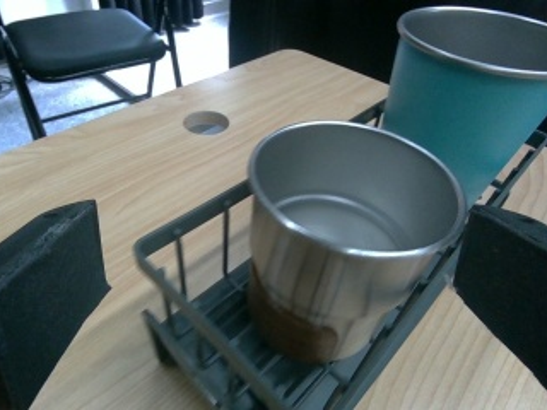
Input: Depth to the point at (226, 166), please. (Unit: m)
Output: 0.345 m
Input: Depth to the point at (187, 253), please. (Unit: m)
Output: 0.267 m
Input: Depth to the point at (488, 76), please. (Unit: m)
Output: 0.157 m
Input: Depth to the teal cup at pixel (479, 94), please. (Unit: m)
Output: 0.164 m
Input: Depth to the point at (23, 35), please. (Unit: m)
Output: 0.933 m
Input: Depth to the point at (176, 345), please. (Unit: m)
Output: 0.175 m
